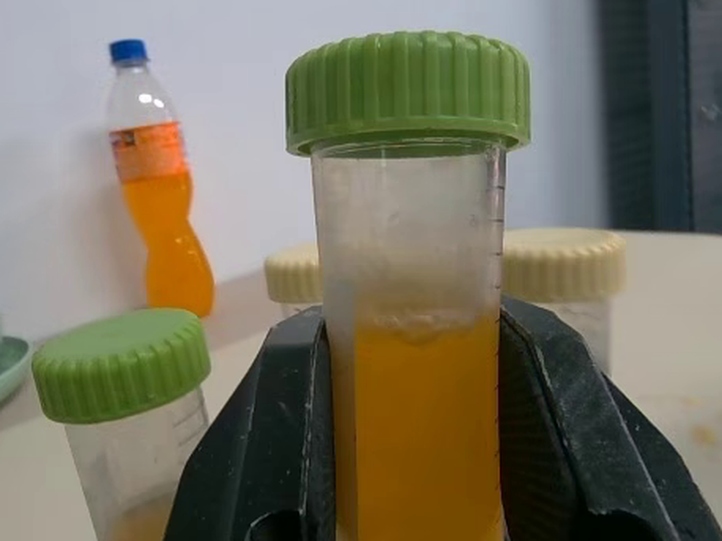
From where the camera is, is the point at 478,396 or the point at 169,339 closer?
the point at 478,396

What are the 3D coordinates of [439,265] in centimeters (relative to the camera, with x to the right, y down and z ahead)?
(1.0, -0.1, 7.7)

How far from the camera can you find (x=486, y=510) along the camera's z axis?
0.084 meters

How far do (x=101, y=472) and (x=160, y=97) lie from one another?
476mm

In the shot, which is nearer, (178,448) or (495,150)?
(495,150)

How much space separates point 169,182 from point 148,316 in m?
0.429

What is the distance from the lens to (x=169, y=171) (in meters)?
0.538

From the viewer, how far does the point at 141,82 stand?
0.535 meters

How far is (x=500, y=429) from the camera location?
0.275 feet

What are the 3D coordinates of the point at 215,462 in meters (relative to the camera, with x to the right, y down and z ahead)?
(-0.015, 0.020, 0.064)

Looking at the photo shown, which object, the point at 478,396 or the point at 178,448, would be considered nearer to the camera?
the point at 478,396

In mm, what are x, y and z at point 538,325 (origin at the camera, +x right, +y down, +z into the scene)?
(23, 7, 83)

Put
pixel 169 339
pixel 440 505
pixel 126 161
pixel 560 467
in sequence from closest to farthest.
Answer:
pixel 560 467
pixel 440 505
pixel 169 339
pixel 126 161

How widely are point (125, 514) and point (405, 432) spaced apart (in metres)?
0.080

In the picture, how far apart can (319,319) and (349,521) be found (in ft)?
0.092

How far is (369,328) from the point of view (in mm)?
80

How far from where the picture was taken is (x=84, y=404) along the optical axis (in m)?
0.118

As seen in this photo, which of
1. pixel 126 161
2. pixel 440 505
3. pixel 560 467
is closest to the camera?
pixel 560 467

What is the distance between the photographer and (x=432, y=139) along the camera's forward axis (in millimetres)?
75

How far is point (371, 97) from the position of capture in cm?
7.2

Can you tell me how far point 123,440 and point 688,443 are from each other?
0.239 m

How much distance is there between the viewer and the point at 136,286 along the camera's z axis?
62.8cm
